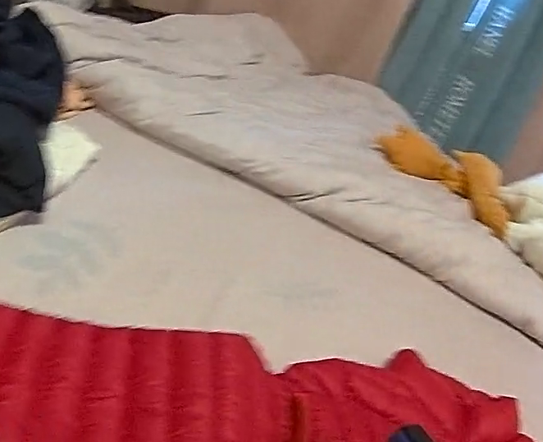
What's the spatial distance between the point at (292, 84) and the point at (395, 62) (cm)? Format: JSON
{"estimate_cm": 36.7}
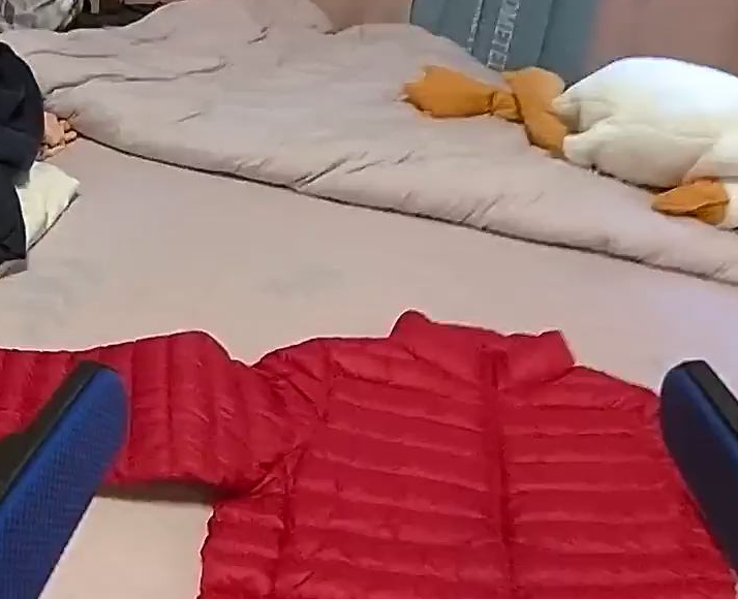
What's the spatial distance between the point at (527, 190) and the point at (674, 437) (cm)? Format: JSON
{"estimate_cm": 78.7}
